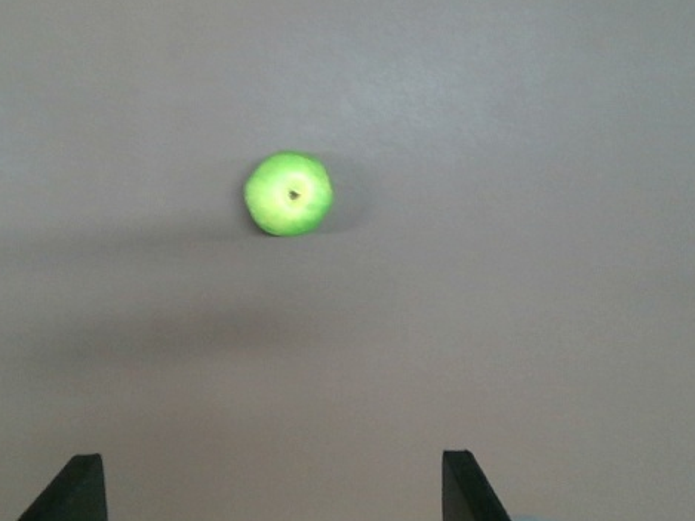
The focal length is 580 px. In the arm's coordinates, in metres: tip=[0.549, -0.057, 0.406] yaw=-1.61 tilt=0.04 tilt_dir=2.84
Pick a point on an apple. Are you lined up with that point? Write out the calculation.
Apple: at (289, 196)
Where the gripper would land: (301, 250)
Error right in the image: about -0.007 m
Error up in the image: about 0.057 m
Image right, in the arm's axes = (cos(yaw), sin(yaw)) = (cos(-1.61), sin(-1.61)) = (-0.039, -0.999)
Image up, in the arm's axes = (-sin(yaw), cos(yaw)) = (0.999, -0.039)
Move = error right * image right + error up * image up = -0.007 * (-0.039, -0.999) + 0.057 * (0.999, -0.039) = (0.057, 0.005) m
Target = tip + move = (0.549, -0.057) + (0.057, 0.005) = (0.606, -0.052) m
Distance to move = sqrt(0.057^2 + 0.005^2) = 0.057 m
Lined up (within 0.02 m)? 0.057 >= 0.02, so no
